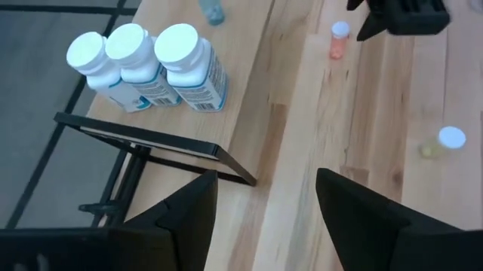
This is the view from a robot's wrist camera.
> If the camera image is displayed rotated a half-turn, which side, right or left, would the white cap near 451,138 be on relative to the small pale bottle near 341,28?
left
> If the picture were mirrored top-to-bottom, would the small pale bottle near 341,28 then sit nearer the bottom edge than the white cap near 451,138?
yes
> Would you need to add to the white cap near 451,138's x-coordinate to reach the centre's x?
no
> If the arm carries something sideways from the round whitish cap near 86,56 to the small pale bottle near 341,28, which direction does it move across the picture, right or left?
right
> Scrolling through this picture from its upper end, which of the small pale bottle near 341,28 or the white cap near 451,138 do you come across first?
the small pale bottle
